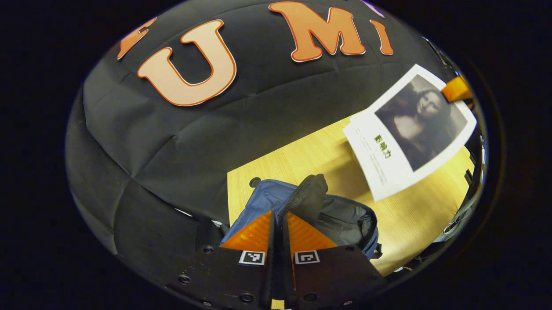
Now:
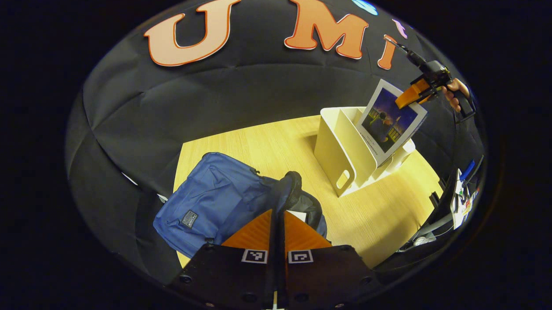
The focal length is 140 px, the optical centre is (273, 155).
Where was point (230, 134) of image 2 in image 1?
[270, 156]
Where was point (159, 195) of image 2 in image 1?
[214, 221]
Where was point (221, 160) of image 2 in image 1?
[273, 186]
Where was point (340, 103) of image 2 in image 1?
[365, 99]
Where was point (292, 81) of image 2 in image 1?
[313, 94]
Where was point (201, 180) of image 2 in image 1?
[258, 206]
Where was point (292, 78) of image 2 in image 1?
[313, 91]
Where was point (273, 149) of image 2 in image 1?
[315, 162]
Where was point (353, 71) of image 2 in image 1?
[364, 66]
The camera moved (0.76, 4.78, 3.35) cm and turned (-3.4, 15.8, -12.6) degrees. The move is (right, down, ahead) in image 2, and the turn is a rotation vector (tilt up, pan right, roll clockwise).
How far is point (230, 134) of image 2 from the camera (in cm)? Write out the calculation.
Same point in image 1: (270, 156)
Lens distortion: small
Corrected for the turn = (270, 156) rotated by (3.4, -15.8, 12.6) degrees = (231, 142)
Shift in y = 142 - 134 = 8 px, too small to triangulate
Estimated depth ≈ 62.5 cm
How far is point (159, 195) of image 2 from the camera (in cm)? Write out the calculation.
Same point in image 1: (214, 221)
Lens distortion: too large to triangulate
Estimated depth ≈ 50.9 cm
